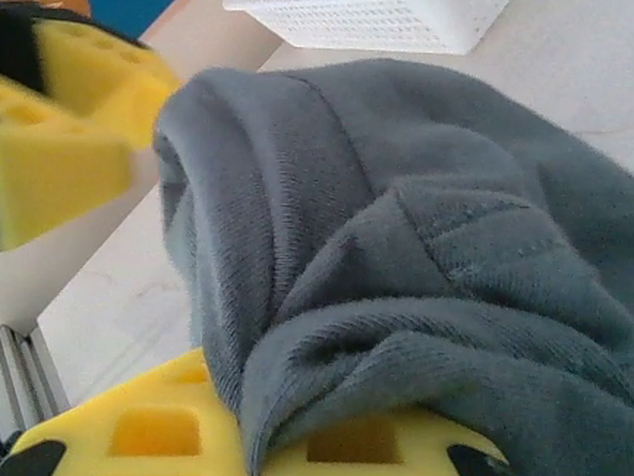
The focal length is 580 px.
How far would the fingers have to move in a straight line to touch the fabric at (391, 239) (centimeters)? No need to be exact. 3
